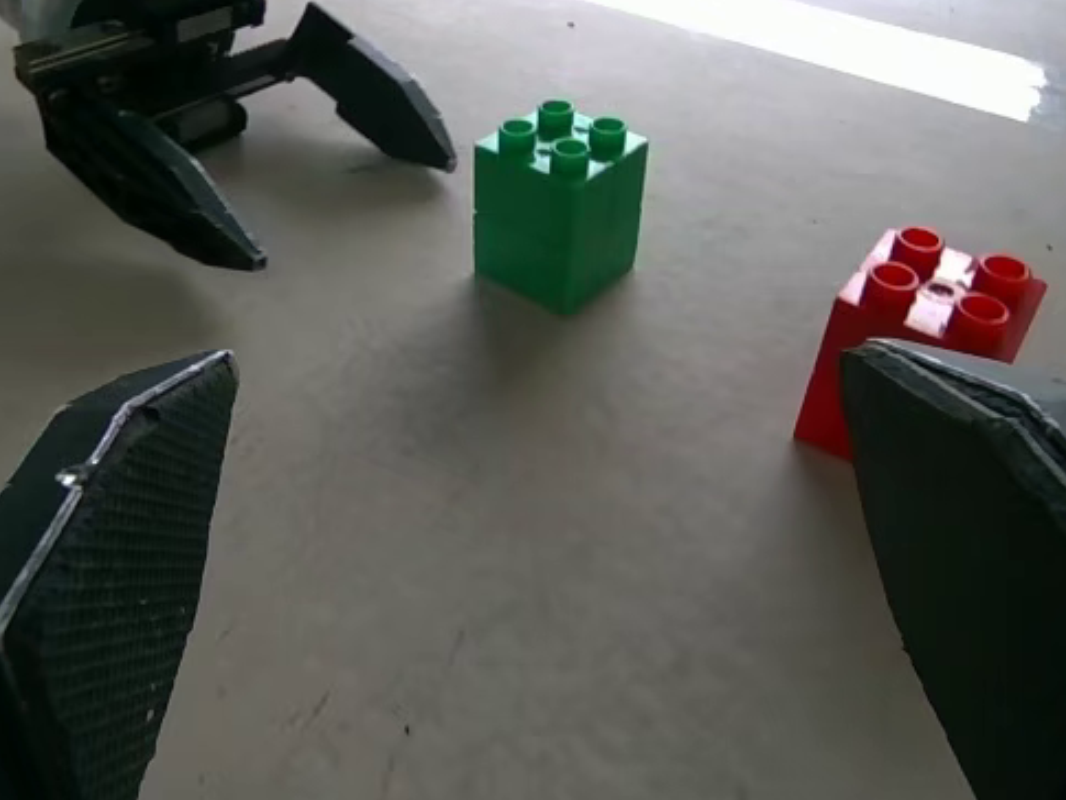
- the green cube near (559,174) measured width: 0.042 m.
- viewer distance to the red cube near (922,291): 0.170 m.
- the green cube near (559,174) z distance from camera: 0.202 m.
